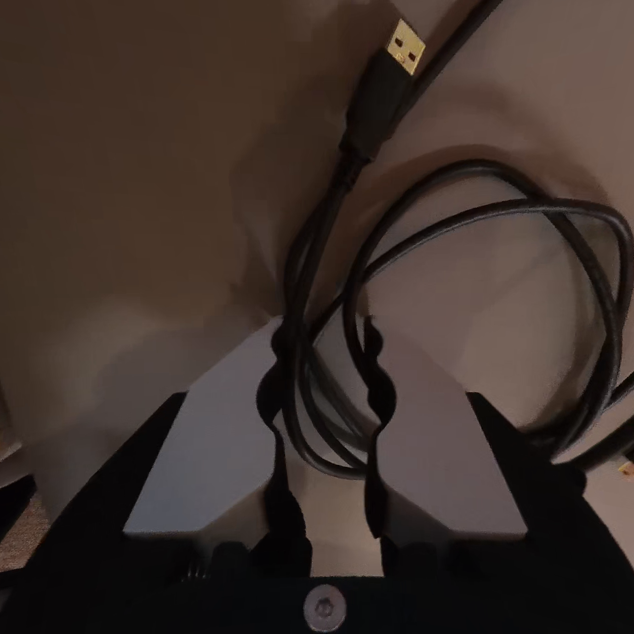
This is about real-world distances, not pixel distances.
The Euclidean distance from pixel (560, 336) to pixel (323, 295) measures 10.7 cm.
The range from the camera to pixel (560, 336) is 16.0 cm.
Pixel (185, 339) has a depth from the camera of 15.9 cm.
